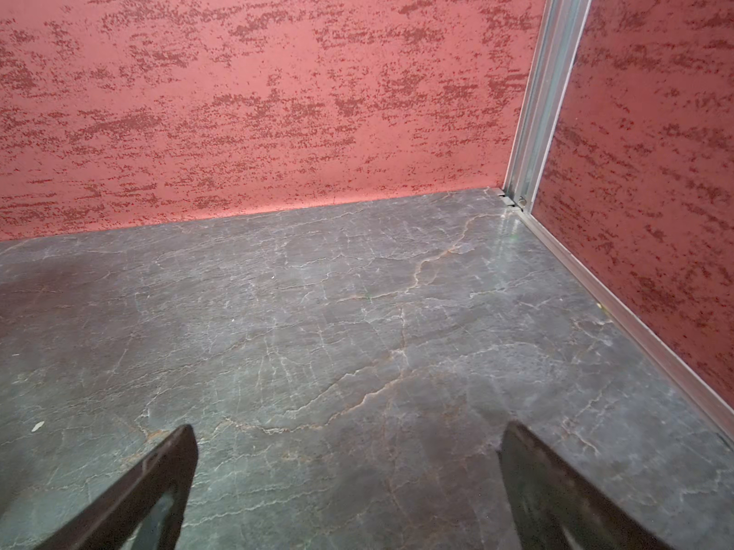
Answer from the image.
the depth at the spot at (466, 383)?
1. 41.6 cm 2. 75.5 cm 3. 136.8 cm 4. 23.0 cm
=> 4
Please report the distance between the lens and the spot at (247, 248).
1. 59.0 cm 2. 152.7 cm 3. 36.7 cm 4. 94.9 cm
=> 3
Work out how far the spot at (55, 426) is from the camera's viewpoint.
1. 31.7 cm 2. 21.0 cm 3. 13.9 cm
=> 2
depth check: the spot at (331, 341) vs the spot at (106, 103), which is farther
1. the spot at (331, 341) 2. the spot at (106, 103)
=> 2
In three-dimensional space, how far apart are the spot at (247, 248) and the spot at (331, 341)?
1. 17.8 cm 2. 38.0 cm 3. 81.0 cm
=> 1
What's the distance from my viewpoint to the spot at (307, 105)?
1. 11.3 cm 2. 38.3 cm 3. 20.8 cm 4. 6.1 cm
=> 2
